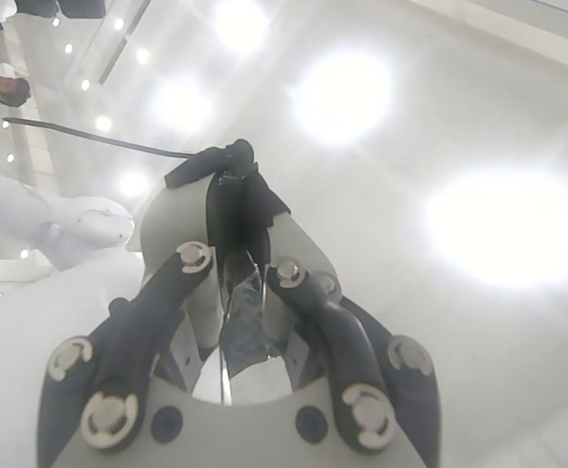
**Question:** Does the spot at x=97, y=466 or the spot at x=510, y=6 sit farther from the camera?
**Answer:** the spot at x=510, y=6

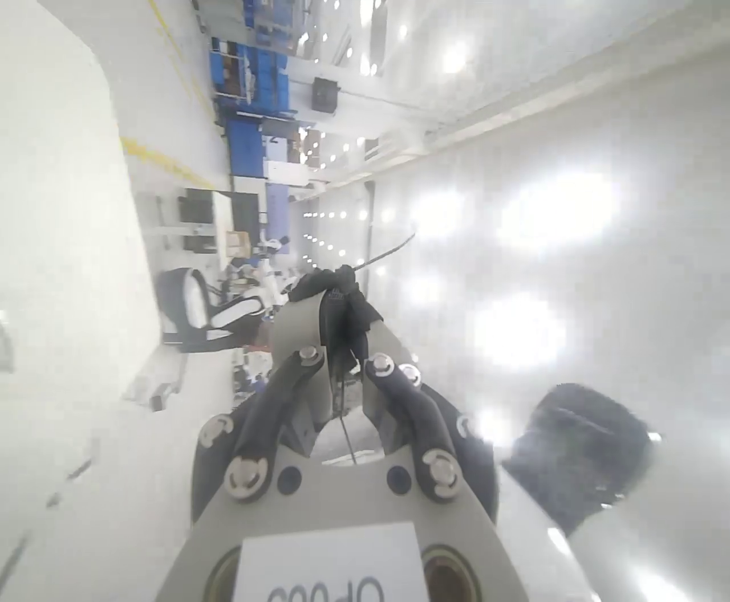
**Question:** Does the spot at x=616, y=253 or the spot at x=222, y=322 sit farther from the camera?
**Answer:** the spot at x=616, y=253

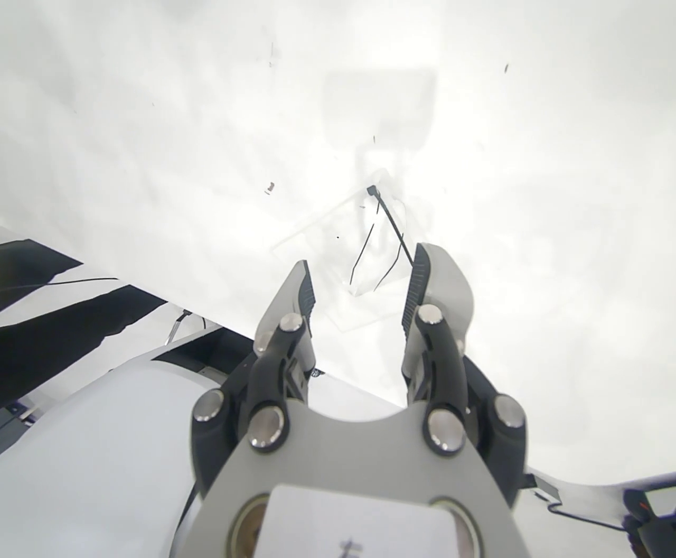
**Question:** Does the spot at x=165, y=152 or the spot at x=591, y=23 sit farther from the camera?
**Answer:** the spot at x=165, y=152

